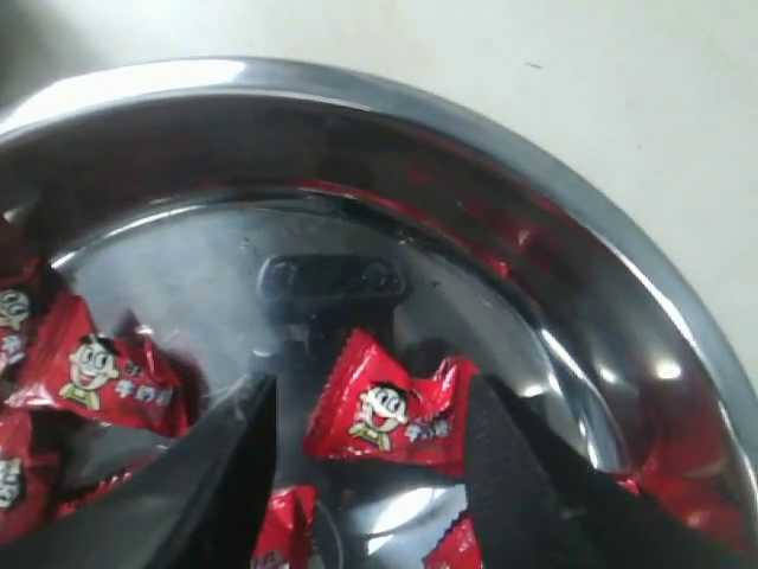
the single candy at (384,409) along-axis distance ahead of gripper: 0.019 metres
